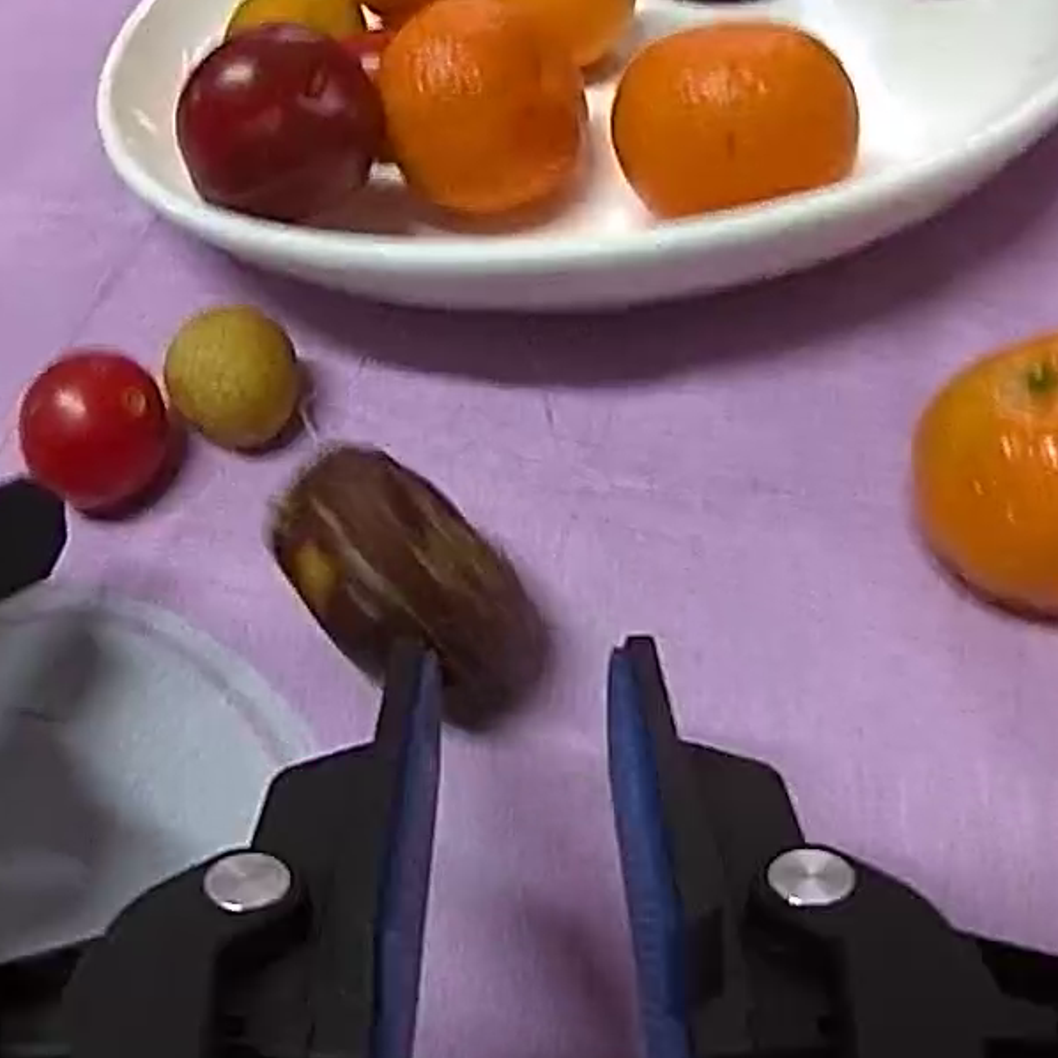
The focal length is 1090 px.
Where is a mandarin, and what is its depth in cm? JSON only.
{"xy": [724, 117], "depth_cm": 17.8}
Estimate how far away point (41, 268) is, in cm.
25.5
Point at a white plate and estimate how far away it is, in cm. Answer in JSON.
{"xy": [970, 76], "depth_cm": 22.8}
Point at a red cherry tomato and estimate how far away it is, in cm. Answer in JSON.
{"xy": [96, 420], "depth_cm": 18.5}
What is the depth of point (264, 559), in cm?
18.4
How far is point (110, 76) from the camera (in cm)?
24.8
